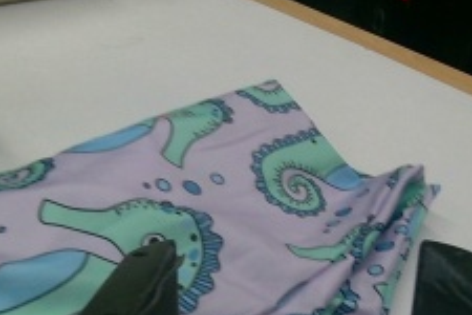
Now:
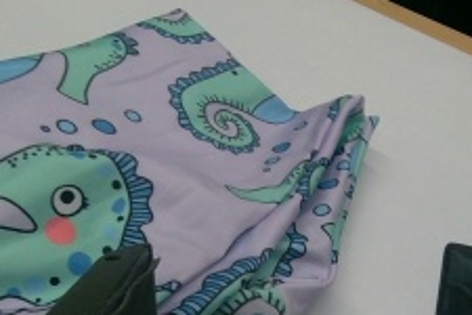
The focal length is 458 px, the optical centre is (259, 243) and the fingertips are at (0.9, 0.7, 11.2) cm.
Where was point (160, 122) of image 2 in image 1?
[239, 185]
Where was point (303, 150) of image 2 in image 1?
[361, 214]
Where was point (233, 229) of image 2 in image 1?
[288, 283]
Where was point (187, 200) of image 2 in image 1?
[250, 255]
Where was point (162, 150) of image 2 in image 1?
[236, 211]
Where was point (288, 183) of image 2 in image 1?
[343, 244]
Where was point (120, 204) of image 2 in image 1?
[195, 253]
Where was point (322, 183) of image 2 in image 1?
[378, 245]
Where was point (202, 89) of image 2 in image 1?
[282, 155]
